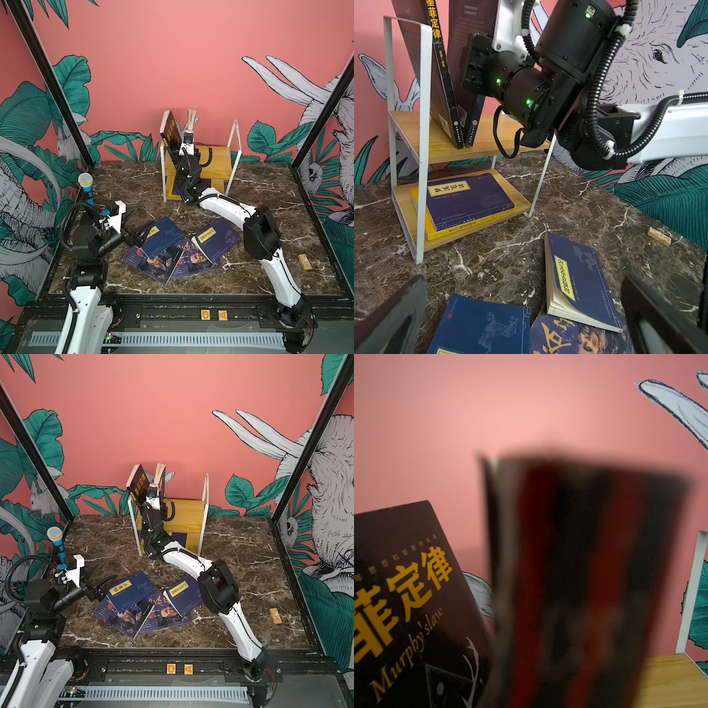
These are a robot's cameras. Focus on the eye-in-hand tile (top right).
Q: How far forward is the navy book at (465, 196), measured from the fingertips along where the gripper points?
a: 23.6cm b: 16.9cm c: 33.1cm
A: c
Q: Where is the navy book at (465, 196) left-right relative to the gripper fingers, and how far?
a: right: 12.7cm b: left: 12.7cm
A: b
